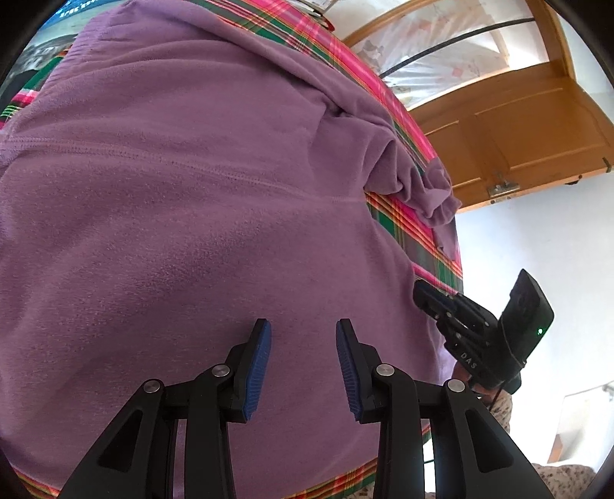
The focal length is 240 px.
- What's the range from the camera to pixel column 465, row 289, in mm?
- approximately 1112 mm
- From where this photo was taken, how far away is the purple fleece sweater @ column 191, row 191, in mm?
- approximately 101 mm
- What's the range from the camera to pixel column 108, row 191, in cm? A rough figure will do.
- approximately 7 cm
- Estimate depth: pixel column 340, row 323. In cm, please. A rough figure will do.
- approximately 11 cm
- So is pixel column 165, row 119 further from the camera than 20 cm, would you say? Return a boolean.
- false
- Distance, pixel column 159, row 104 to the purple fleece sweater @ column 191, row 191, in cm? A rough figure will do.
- approximately 6 cm
